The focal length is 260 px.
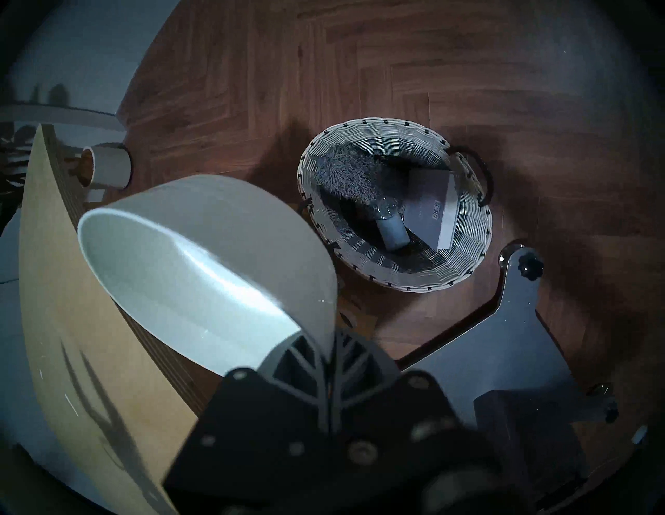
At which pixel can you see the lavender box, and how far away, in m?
(428, 205), 0.553 m

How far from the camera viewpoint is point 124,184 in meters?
1.176

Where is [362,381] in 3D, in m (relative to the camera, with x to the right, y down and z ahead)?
(0.011, 0.042, 0.084)

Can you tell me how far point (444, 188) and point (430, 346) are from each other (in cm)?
57.5

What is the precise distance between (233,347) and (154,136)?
4.483 feet

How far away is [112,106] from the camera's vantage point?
1143 millimetres

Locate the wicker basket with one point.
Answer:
[464, 211]

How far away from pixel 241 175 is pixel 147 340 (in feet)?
2.934

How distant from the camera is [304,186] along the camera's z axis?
0.544m

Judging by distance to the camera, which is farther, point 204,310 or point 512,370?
point 512,370

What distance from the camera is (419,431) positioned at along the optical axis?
5.6cm

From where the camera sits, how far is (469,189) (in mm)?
478

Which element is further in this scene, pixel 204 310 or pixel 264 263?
pixel 204 310

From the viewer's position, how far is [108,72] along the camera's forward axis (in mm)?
975

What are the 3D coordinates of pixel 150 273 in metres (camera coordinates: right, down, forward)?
(-0.106, 0.009, 0.141)

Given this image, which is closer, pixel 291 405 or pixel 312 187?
pixel 291 405

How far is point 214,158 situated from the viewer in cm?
98.3

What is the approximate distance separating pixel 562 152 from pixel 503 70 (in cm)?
30.1

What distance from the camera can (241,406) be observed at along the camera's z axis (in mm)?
66
